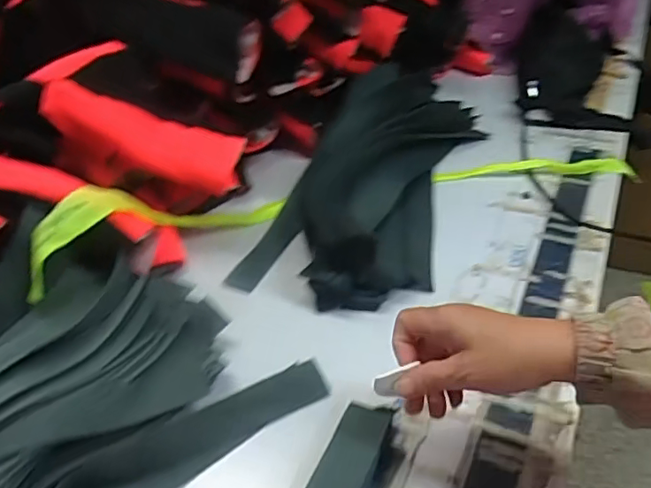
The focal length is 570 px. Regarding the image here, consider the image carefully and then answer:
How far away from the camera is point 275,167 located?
2.754 feet

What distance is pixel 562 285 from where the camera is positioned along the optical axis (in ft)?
2.04

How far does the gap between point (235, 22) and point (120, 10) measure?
0.17m

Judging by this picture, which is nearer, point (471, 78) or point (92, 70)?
point (92, 70)

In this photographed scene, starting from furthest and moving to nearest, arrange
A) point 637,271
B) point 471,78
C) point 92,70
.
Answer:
point 637,271 > point 471,78 > point 92,70

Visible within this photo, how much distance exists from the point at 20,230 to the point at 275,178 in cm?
35.6

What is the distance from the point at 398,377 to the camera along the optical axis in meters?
0.42

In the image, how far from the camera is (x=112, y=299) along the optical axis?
58.0cm

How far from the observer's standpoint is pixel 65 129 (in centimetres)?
64.7

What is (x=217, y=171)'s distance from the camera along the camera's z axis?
2.151 ft

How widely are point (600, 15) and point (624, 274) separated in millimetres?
761

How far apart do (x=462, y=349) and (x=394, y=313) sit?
206 millimetres

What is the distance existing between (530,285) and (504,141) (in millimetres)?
293

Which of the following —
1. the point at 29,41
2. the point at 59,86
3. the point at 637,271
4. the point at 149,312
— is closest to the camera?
the point at 149,312

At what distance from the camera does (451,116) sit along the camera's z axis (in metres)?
0.84

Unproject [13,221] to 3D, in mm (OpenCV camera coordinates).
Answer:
(-320, -23, 587)

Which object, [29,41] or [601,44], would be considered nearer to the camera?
[29,41]

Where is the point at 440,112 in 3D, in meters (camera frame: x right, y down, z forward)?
(0.167, -0.192, 0.837)

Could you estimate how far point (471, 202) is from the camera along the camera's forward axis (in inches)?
29.95

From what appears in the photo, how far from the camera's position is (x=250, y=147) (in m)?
0.81

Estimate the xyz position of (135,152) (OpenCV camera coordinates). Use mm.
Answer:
(-208, -100, 628)

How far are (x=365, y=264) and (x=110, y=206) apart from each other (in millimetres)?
281
